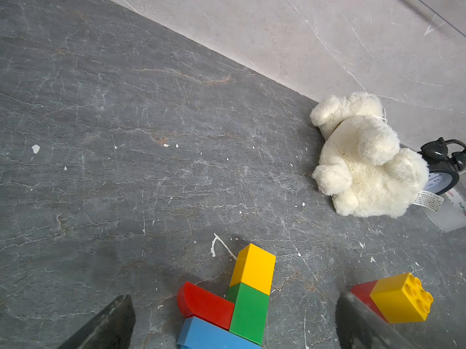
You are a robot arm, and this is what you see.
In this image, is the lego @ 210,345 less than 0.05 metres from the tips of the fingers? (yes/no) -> No
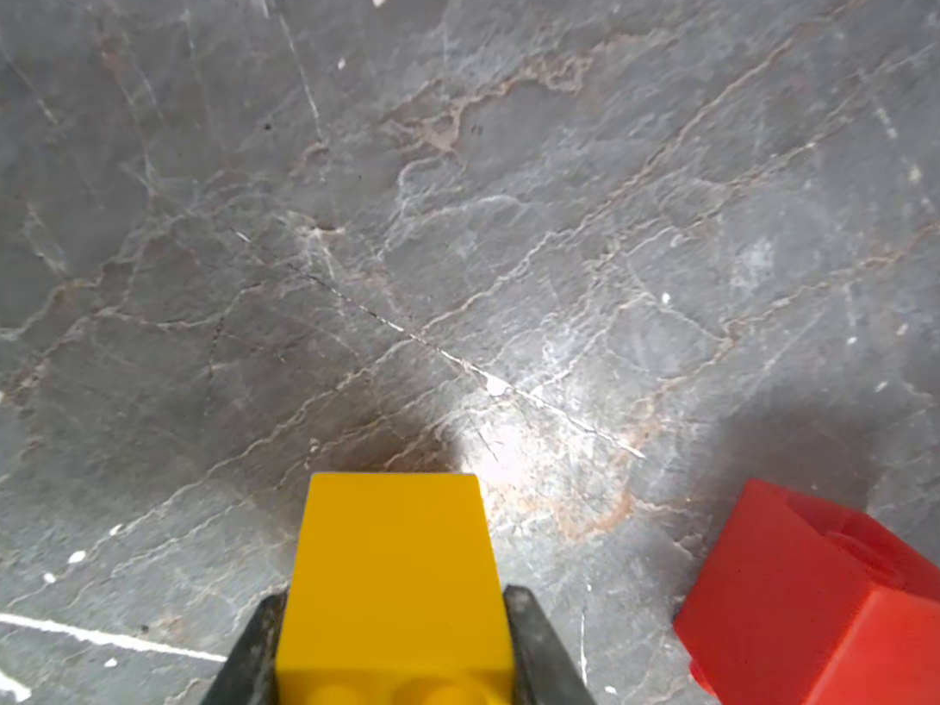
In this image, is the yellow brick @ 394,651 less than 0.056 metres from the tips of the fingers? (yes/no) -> Yes
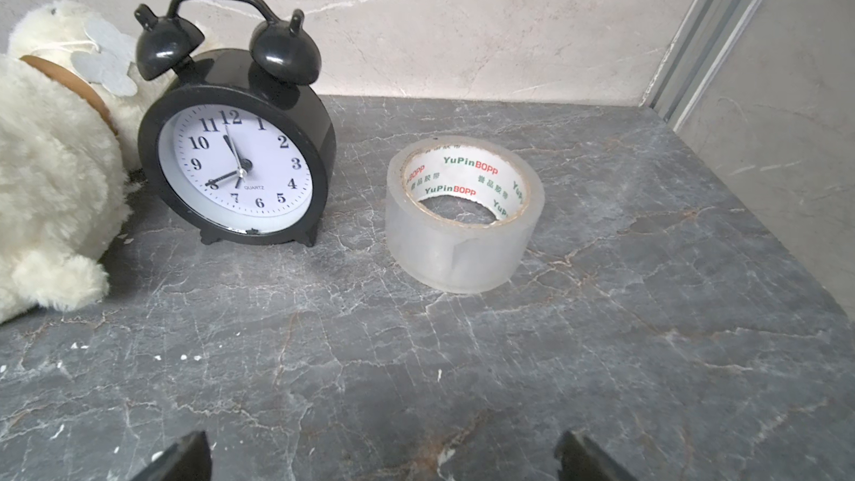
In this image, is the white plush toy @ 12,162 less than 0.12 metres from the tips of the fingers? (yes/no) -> No
